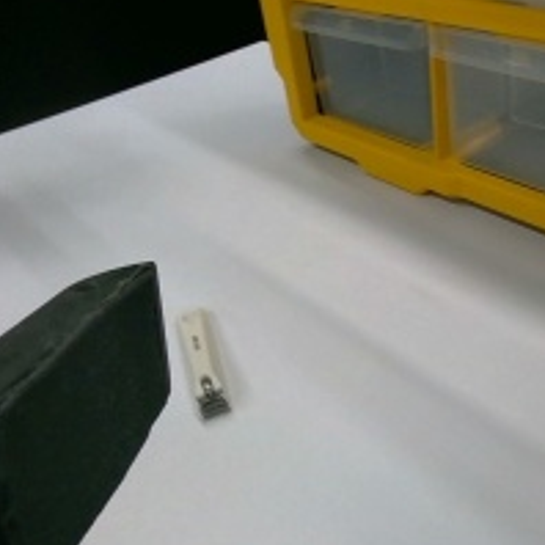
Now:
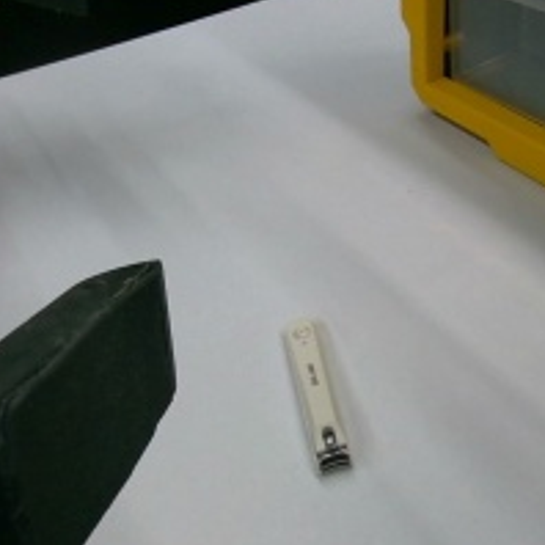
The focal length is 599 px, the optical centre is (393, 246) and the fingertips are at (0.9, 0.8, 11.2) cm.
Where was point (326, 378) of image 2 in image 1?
[208, 345]
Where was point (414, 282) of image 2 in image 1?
[291, 272]
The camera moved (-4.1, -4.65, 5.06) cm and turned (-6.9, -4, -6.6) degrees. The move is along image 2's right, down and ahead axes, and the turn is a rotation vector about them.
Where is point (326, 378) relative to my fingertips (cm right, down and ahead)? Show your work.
Match in image 1: (208, 345)
Lens distortion: small
Without the rotation = (208, 345) rotated by (6.9, 4, 6.6) degrees = (249, 252)
Shift in y = 252 − 378 = -126 px
Pixels from centre = 252 − 246 = 6 px
Depth = (focal length × move down − pixels from centre × move ahead) / shift = (599 × (-4.65) − 6 × 5.06) / (-126) = (-2785.35 − 30.36) / (-126) = -2815.71 / (-126) = 22.3 cm
Right of the camera = (x − centre x) × depth / focal length = (326 − 393) × 22.3 / 599 = -2.5 cm
Down from the camera = (y − centre y) × depth / focal length = (378 − 246) × 22.3 / 599 = 4.9 cm
From the fingertips = (right, down, depth) − fingertips = (-2.5, 4.9, 22.3) − (0.9, 0.8, 11.2) = (-3.4, 4.1, 11.1) cm
Would the fingertips close on that exact spot? no
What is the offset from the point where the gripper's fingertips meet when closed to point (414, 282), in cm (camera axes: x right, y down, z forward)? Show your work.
Match in image 1: (291, 272)
Lens distortion: small
Without the rotation = (291, 272) rotated by (6.9, 4, 6.6) degrees = (335, 191)
Shift in y = 191 − 282 = -91 px
Pixels from centre = 191 − 246 = -55 px
Depth = (focal length × move down − pixels from centre × move ahead) / shift = (599 × (-4.65) − (-55) × 5.06) / (-91) = (-2785.35 − (-278.3)) / (-91) = -2507.05 / (-91) = 27.6 cm
Right of the camera = (x − centre x) × depth / focal length = (414 − 393) × 27.6 / 599 = 1.0 cm
Down from the camera = (y − centre y) × depth / focal length = (282 − 246) × 27.6 / 599 = 1.7 cm
From the fingertips = (right, down, depth) − fingertips = (1.0, 1.7, 27.6) − (0.9, 0.8, 11.2) = (0.1, 0.9, 16.4) cm
Would the fingertips close on that exact spot? no
